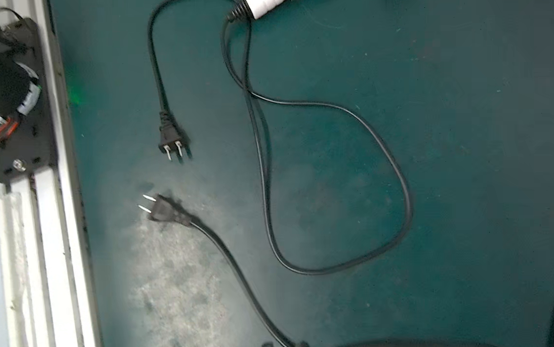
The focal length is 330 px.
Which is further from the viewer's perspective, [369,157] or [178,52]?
[178,52]

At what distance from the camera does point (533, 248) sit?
0.311 metres

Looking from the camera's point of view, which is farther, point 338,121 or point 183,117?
point 183,117

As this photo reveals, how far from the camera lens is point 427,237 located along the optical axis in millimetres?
326

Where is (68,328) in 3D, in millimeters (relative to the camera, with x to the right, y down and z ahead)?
(-218, 151, 346)

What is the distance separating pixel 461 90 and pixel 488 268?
17.4 cm

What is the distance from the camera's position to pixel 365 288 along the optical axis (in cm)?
32.1

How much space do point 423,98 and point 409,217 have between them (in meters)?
0.125

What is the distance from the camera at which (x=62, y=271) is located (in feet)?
1.189

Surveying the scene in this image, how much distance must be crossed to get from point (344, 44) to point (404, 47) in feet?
0.223

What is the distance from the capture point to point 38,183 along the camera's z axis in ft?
1.286

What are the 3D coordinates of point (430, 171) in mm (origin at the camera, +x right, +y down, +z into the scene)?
(160, -2, 341)

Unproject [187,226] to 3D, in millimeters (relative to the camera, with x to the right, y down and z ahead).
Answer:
(-97, 53, 359)

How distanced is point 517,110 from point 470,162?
0.075 meters

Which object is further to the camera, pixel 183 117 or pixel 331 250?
pixel 183 117

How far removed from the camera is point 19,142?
0.394 meters

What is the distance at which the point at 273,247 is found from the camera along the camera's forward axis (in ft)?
1.111

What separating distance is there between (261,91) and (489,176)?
0.258m

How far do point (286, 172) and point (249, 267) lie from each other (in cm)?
10.2

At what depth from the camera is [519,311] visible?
300mm

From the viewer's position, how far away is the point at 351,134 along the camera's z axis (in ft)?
1.185
